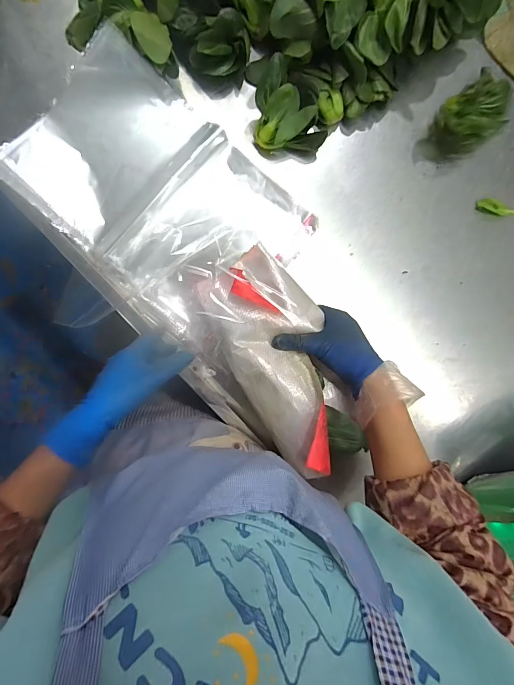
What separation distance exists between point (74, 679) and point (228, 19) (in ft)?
1.912

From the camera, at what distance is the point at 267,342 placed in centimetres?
42.9

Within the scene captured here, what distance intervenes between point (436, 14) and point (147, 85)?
1.220 ft

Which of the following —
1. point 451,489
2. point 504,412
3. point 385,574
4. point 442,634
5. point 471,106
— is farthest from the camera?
point 504,412

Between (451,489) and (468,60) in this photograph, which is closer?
(451,489)

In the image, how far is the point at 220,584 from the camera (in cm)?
21.6

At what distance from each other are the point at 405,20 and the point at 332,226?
0.817 ft

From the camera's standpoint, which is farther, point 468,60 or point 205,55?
point 468,60

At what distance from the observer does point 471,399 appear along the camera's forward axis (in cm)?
55.1

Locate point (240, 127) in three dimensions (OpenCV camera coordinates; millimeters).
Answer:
(-24, -314, 478)

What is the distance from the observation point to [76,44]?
425 millimetres

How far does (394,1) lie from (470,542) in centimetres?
58.4

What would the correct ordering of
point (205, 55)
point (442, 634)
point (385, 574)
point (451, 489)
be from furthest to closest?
point (205, 55) → point (451, 489) → point (385, 574) → point (442, 634)

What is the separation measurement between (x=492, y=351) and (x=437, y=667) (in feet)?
1.443

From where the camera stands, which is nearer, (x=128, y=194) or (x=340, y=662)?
(x=340, y=662)

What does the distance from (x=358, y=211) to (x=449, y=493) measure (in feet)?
1.209

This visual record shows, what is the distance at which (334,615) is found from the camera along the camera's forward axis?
0.233m

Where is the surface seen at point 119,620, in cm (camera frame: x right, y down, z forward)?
(-7.1, 14.1, 18.8)

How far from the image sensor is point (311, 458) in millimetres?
395

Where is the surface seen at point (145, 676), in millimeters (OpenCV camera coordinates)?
(-53, 154, 173)

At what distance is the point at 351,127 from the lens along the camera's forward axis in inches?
18.98

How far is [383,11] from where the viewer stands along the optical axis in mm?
391

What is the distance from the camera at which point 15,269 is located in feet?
4.029
